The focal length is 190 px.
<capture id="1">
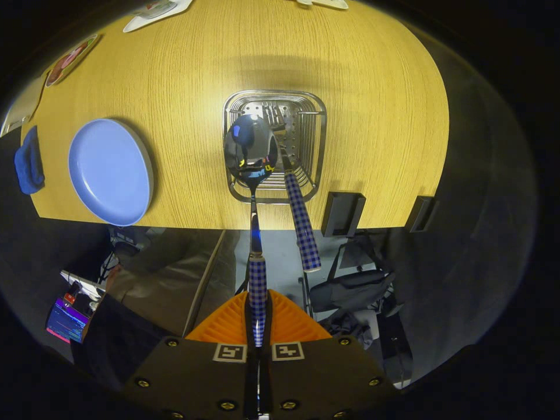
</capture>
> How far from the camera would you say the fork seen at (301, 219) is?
14.7 centimetres.
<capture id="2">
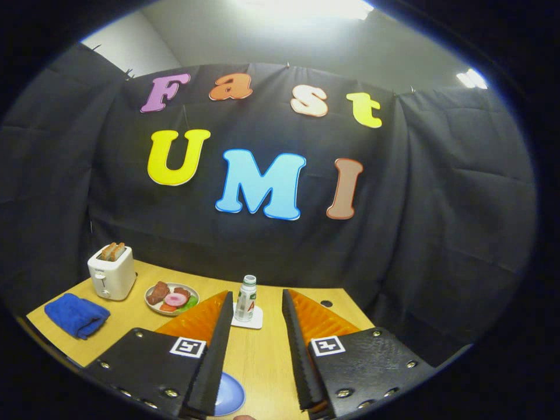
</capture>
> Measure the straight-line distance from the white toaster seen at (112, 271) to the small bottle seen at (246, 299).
42.3 centimetres.
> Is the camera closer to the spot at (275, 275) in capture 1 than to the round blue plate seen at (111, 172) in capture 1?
No.
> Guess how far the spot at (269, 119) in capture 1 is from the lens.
21.5 centimetres.
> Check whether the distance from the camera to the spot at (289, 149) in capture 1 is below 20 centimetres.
No.
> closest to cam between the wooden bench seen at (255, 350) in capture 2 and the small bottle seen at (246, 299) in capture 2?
The wooden bench.
